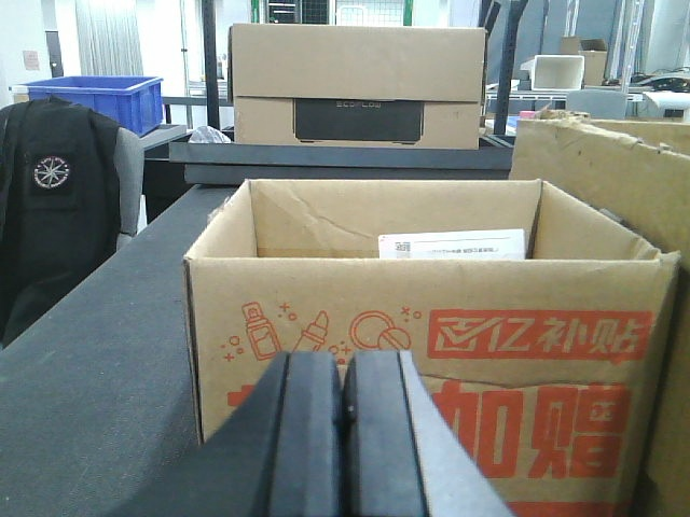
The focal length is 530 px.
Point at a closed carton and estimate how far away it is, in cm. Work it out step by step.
Location: (357, 82)
Endpoints: (230, 83), (480, 89)
Size in pixels = √((480 − 230)² + (89 − 83)²) = 250 px
True size ≈ 46.0 cm
Depth = focal length × true size / size in pixels = 530 × 46.0 / 250 = 97.5 cm
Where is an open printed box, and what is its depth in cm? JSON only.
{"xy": [431, 334], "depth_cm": 22.6}
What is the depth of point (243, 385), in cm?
23.5
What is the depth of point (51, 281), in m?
1.070
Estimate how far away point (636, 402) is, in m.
0.237
